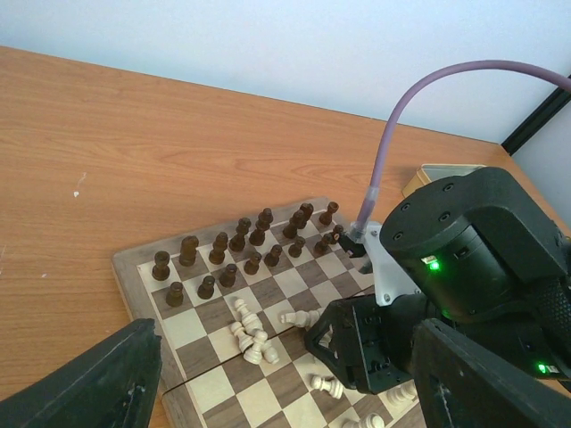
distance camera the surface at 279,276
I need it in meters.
I'd say 0.385 m.
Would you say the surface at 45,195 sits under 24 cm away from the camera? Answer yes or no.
No
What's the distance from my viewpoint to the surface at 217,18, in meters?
I'd estimate 0.565 m.
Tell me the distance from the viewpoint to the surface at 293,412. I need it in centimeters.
Maybe 30.0 cm.
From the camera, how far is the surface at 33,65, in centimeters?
The surface at 33,65 sits about 52.0 cm away.
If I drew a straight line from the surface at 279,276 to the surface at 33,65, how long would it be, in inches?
approx 19.4 in
